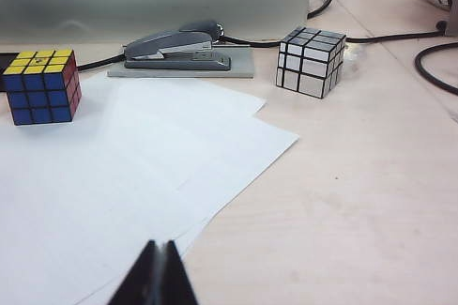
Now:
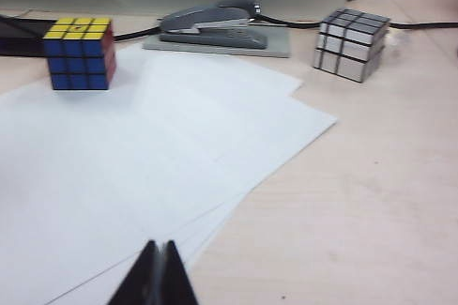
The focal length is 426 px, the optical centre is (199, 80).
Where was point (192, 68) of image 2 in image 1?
[158, 94]
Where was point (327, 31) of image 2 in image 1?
[286, 50]
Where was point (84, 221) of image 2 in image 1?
[46, 260]
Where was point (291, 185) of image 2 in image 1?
[254, 206]
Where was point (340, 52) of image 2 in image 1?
[300, 70]
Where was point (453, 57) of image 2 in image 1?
[410, 68]
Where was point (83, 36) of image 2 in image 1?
[44, 69]
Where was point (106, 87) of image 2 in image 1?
[70, 119]
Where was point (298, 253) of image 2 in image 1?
[261, 276]
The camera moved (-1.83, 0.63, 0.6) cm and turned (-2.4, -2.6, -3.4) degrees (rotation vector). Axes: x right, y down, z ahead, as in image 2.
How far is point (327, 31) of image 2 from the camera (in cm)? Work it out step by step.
In image 1: (286, 50)
Lens distortion: small
Without the rotation = (286, 50) rotated by (2.4, 2.6, 3.4) degrees = (309, 37)
Shift in x = 309 − 327 = -18 px
Pixels from centre = 309 − 199 = 110 px
Depth = (focal length × move right − pixels from centre × move ahead) ÷ shift = (426 × (-1.83) − 110 × 0.6) ÷ (-18) = (-779.58 − 66) ÷ (-18) = -845.58 ÷ (-18) = 47.0 cm
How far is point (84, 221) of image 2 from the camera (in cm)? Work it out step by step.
In image 1: (46, 260)
Lens distortion: small
Without the rotation = (46, 260) rotated by (2.4, 2.6, 3.4) degrees = (60, 228)
Shift in x = 60 − 84 = -24 px
Pixels from centre = 60 − 199 = -139 px
Depth = (focal length × move right − pixels from centre × move ahead) ÷ shift = (426 × (-1.83) − (-139) × 0.6) ÷ (-24) = (-779.58 − (-83.4)) ÷ (-24) = -696.18 ÷ (-24) = 29.0 cm
